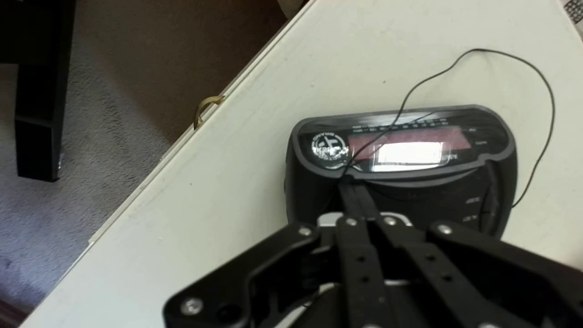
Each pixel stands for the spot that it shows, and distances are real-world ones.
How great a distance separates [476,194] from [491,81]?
8.3 centimetres

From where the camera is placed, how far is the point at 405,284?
0.10m

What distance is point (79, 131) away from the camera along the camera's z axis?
80.8 centimetres

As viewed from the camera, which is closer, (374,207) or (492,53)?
(374,207)

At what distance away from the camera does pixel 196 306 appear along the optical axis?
0.281ft

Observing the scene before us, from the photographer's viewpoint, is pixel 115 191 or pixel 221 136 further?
pixel 115 191

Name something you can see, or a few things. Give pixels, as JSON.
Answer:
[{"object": "thin black wire", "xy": [553, 114]}]

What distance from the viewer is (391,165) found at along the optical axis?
180 mm

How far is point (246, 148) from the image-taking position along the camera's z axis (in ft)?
0.67

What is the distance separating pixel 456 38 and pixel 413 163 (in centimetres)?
8.9

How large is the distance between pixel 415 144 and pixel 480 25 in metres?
0.09

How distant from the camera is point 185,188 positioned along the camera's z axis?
204 millimetres

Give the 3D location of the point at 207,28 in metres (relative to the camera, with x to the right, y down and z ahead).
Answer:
(-0.204, -0.323, 0.784)

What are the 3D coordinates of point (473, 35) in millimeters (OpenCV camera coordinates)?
(112, -82, 209)

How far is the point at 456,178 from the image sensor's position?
0.18 m

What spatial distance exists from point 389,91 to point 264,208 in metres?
0.11

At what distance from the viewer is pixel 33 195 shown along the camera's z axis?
0.84 metres

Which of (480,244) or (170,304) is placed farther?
(480,244)
